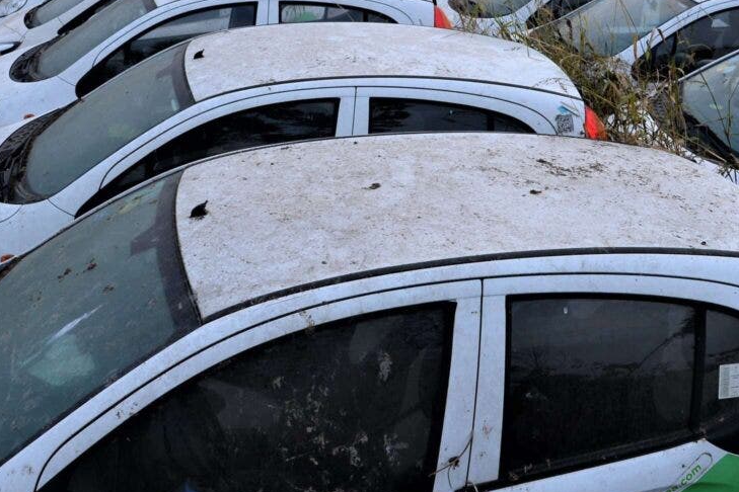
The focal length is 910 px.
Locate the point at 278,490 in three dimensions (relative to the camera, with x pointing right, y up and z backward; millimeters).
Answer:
(-222, -593, -2224)

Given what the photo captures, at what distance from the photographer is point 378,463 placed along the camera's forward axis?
7.41 ft

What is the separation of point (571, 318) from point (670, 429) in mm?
418

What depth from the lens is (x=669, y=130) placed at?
187 inches

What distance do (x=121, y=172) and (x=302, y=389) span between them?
2.29 meters

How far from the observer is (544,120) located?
171 inches

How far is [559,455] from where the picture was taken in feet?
7.66

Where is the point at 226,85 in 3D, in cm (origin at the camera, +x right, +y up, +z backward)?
(-67, 75, -421)

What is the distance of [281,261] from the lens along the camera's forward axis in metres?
2.32

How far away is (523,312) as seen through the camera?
2.28m

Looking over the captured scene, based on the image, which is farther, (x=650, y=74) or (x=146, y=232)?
(x=650, y=74)

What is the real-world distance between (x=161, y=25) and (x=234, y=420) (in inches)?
164

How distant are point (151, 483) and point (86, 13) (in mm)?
5828

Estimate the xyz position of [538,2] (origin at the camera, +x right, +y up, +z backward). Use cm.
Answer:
(123, 177, -653)

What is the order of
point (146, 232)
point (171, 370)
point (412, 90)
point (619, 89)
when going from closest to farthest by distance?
1. point (171, 370)
2. point (146, 232)
3. point (412, 90)
4. point (619, 89)

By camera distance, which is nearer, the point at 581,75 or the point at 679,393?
the point at 679,393

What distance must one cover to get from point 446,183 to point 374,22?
2.88m

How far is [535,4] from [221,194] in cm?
578

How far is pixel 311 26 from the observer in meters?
4.89

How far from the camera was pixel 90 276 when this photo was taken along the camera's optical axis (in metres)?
2.67

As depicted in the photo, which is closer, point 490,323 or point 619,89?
point 490,323

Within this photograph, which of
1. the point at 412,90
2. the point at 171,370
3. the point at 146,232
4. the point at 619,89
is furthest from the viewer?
the point at 619,89

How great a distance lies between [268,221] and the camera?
2.51 metres
